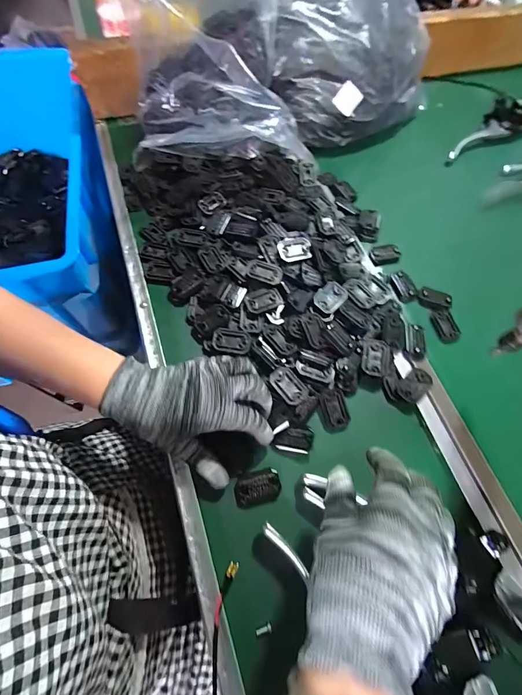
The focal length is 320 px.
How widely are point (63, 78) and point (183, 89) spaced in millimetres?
384

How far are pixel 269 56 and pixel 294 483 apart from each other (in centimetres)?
56.0

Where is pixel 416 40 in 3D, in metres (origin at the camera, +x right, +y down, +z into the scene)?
(0.238, -0.468, 0.493)

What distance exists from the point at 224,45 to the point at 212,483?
1.708 feet

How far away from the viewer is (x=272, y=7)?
1.443ft

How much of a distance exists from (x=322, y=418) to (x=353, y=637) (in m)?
0.20

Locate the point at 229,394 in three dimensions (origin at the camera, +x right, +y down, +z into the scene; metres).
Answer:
(-0.028, 0.042, 0.289)

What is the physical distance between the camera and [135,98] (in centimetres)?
47.8

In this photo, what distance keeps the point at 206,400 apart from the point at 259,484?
0.10m

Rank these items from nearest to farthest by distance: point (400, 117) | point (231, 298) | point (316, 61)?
point (231, 298)
point (316, 61)
point (400, 117)

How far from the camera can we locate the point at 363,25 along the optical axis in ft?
1.51

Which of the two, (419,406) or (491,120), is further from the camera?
(491,120)

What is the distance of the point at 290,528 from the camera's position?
300 millimetres

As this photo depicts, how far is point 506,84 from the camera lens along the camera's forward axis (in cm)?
66.8

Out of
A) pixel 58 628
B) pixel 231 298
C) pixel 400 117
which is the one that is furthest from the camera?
pixel 400 117

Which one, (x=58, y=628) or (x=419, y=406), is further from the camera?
(x=419, y=406)

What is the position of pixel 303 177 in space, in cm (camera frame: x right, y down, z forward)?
(6.2, -24.8, 47.4)

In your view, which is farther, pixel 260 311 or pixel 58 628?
pixel 260 311

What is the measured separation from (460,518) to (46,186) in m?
0.91

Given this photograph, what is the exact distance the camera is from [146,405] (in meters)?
0.28

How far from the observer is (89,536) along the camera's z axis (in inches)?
9.68

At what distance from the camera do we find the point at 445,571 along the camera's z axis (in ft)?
0.64

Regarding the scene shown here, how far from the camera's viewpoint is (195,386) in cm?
28.7
